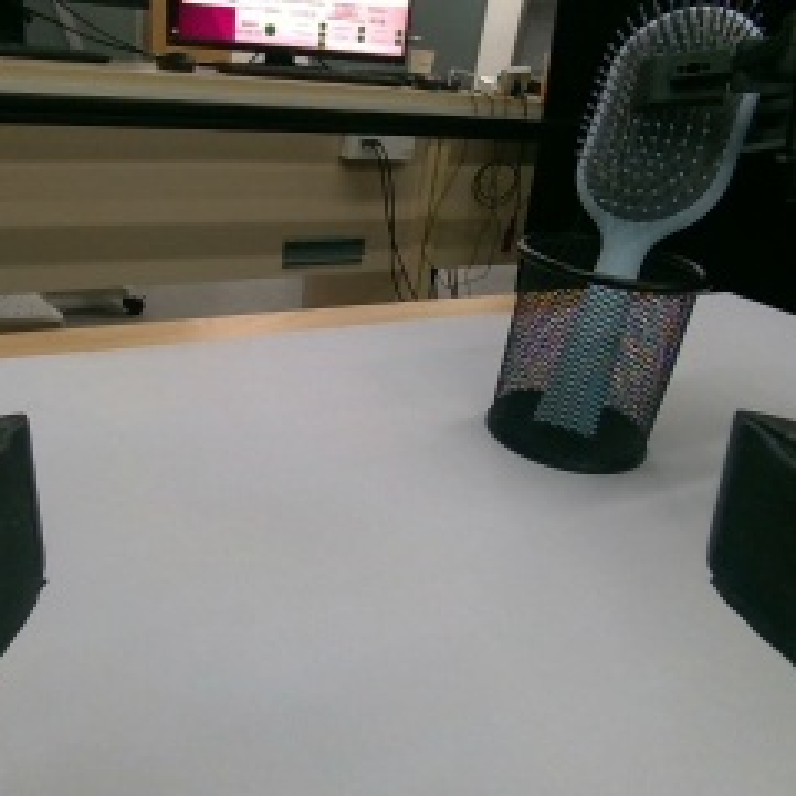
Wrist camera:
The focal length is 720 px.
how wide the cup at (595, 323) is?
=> 7.4 cm.
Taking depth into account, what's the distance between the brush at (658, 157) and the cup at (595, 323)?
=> 9.1 cm.
